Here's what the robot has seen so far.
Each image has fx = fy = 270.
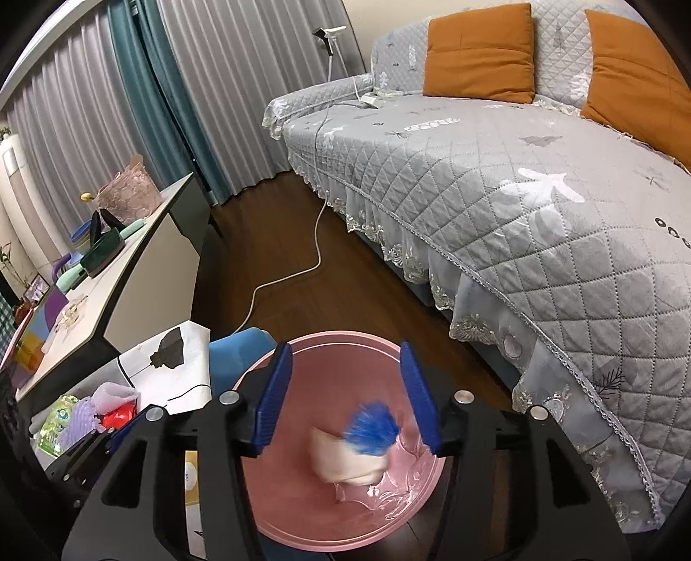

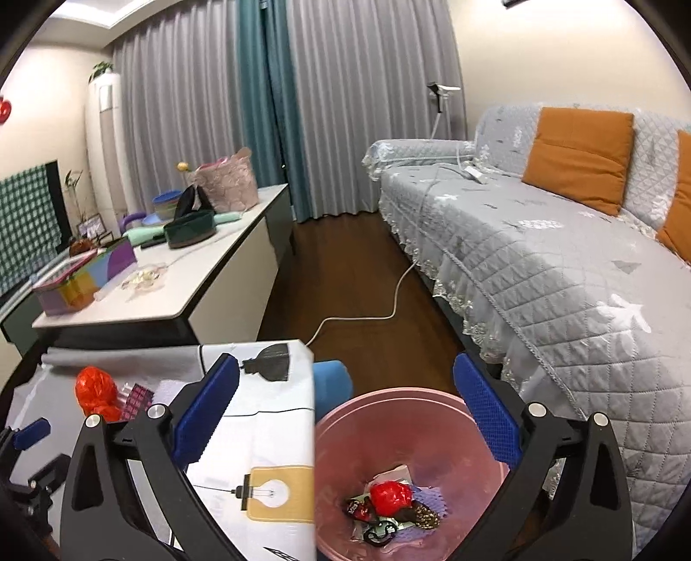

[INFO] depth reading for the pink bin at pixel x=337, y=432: 12.3 in.
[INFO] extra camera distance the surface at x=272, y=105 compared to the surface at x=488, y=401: 62.2 in.
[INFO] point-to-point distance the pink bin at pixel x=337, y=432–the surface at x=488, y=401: 11.4 in.
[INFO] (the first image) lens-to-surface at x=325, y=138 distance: 26.1 in.
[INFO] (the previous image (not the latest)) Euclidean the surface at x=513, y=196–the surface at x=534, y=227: 1.5 in.
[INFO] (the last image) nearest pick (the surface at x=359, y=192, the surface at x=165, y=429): The surface at x=165, y=429.
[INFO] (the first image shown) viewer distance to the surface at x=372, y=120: 23.3 in.
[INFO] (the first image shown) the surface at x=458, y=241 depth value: 12.5 in.
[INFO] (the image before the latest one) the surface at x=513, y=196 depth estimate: 8.2 in.
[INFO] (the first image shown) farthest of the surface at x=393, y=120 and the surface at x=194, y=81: The surface at x=194, y=81.
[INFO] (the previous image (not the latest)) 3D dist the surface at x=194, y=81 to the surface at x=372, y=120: 67.0 in.
